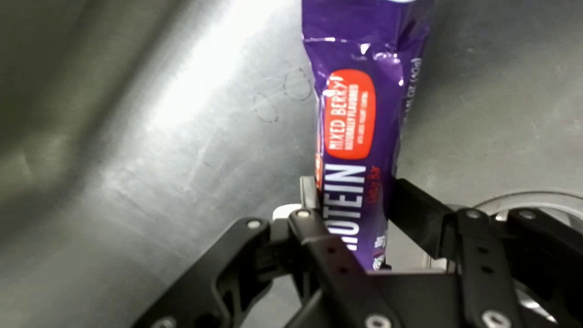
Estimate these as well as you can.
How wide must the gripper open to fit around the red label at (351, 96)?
1.9 cm
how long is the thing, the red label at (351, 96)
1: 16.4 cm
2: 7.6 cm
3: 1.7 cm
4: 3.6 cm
4
